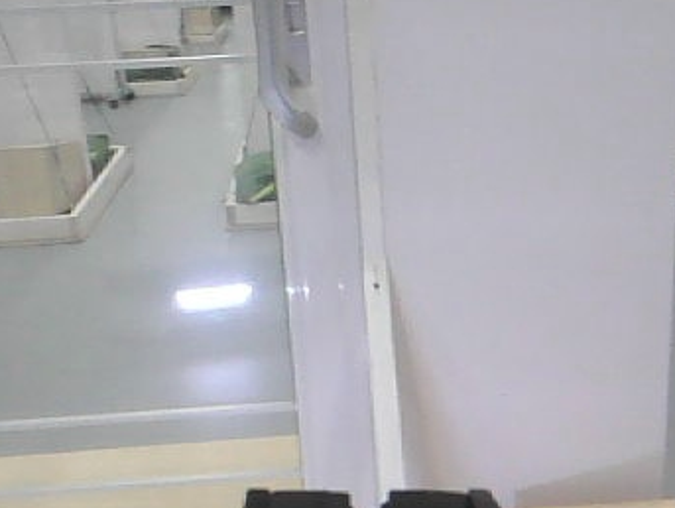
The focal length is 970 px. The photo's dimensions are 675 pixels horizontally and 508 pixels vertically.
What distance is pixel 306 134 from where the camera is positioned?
4.050ft

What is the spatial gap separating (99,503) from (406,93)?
2.464 ft

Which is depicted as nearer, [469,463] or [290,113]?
[290,113]

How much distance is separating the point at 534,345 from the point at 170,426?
532mm

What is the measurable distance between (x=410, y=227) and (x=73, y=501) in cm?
64.8

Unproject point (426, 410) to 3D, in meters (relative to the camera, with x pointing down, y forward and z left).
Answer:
(0.222, 1.368, -0.126)

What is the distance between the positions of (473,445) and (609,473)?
0.197 m

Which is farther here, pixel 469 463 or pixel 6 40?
pixel 469 463

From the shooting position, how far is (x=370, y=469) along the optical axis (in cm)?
140.5

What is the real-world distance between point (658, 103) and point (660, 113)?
0.013m

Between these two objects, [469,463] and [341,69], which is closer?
[341,69]

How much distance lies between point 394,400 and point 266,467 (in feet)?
1.007

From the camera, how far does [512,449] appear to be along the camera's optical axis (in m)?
1.382

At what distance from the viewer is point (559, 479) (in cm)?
138.2

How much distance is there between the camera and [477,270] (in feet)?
4.269

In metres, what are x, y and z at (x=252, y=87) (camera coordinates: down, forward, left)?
(-0.213, 1.267, 0.108)

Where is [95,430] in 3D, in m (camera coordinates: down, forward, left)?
(0.254, 1.407, 0.347)

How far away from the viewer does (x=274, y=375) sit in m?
1.389

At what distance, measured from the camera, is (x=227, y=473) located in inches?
56.42

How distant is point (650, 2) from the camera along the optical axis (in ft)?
3.872

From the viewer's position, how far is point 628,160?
1.237m
